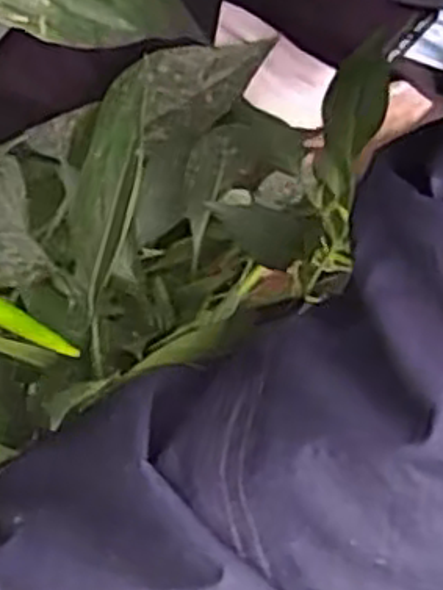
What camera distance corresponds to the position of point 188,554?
26.0 centimetres

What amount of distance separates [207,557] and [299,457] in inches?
1.58

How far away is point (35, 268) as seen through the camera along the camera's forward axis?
380mm

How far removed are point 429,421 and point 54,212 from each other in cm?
24.0

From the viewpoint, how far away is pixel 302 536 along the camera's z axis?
249 mm

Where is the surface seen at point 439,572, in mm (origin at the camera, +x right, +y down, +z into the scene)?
(53, 68, 237)

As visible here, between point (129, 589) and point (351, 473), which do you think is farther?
point (129, 589)

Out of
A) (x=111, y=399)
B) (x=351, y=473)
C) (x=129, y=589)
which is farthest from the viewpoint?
(x=111, y=399)

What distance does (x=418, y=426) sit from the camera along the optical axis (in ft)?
0.73

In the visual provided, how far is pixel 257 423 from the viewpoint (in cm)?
25.9

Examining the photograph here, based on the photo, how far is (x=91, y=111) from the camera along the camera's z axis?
0.42 metres

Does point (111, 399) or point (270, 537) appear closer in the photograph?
point (270, 537)

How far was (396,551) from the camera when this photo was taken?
0.24 metres

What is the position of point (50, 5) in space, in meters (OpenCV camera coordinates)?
(-0.057, -0.096, 0.317)

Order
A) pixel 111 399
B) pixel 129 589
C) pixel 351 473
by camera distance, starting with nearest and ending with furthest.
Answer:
1. pixel 351 473
2. pixel 129 589
3. pixel 111 399

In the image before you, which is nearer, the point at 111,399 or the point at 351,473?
the point at 351,473

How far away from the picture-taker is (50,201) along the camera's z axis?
0.42 meters

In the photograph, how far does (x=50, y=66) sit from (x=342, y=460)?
0.918ft

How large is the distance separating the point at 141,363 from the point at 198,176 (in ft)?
0.29

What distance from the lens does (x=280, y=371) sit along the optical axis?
26.6cm

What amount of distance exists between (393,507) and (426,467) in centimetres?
1.8

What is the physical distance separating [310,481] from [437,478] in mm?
34

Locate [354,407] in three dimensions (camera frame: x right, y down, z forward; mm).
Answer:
(33, 28, 239)
